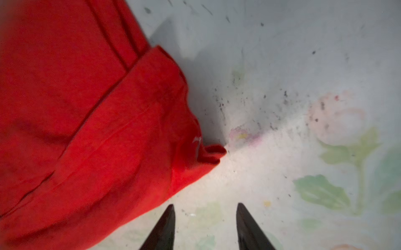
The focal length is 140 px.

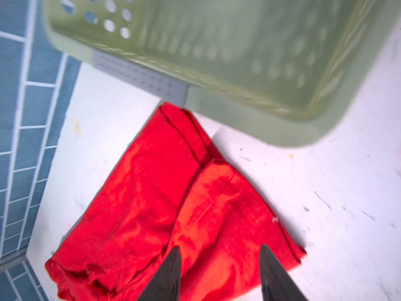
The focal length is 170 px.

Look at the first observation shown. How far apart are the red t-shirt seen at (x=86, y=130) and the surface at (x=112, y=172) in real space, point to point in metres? approx 0.045 metres
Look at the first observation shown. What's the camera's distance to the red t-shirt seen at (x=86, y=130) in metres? 0.128 metres, roughly.
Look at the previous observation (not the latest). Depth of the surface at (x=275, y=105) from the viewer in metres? Looks like 0.107 metres.
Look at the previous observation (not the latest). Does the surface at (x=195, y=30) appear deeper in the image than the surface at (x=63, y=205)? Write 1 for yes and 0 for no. 0
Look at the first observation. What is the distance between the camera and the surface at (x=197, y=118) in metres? Roughly 0.119 metres from the viewpoint.
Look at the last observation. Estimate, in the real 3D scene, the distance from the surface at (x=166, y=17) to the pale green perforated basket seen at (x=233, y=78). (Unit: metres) roughly 0.097 metres
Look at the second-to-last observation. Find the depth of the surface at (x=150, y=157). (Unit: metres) 0.132 metres, roughly.
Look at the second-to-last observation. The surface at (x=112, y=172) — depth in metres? Somewhere near 0.143 metres.
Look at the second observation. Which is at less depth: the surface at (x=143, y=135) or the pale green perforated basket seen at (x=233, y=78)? The pale green perforated basket seen at (x=233, y=78), by the look of it.
